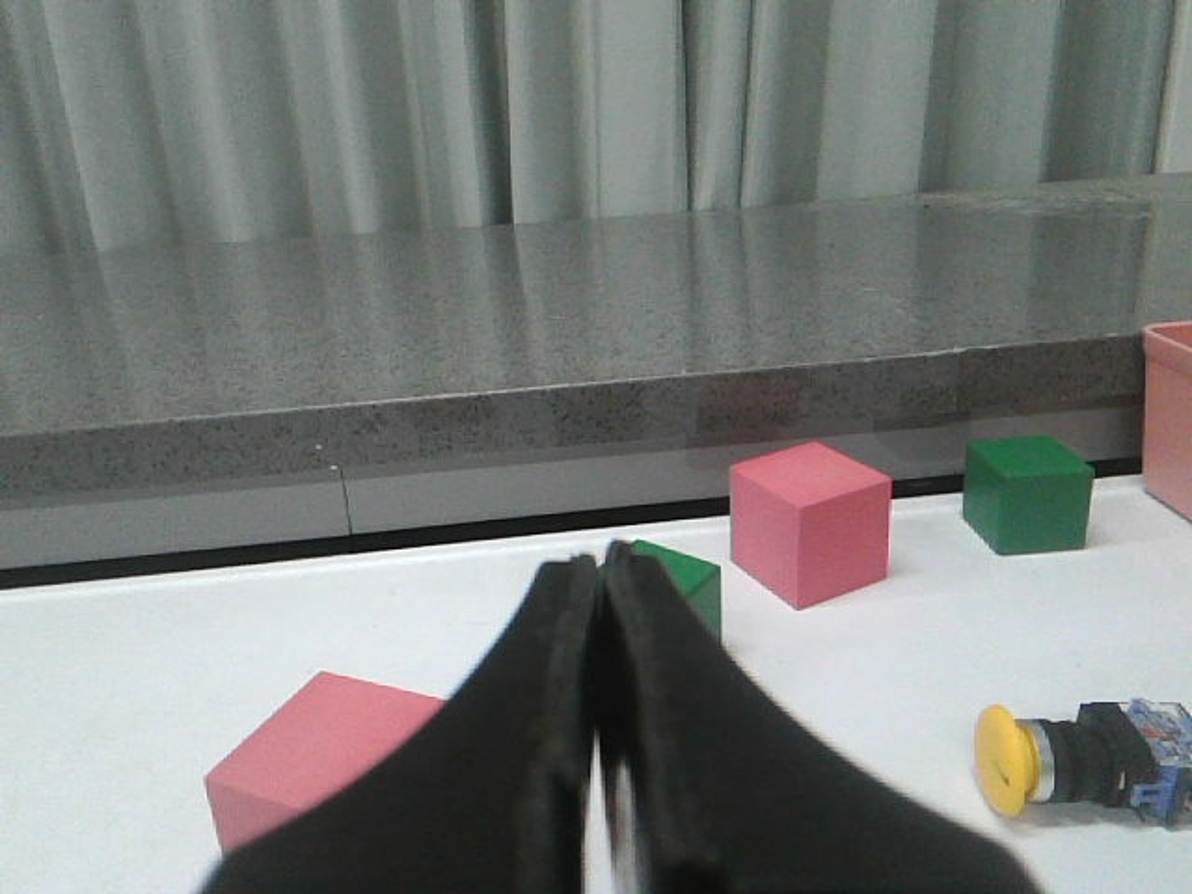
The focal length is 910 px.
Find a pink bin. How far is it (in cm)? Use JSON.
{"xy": [1164, 339], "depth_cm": 52.3}
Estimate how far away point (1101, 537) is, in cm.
52.4
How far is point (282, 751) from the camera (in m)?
0.313
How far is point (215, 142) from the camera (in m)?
1.066
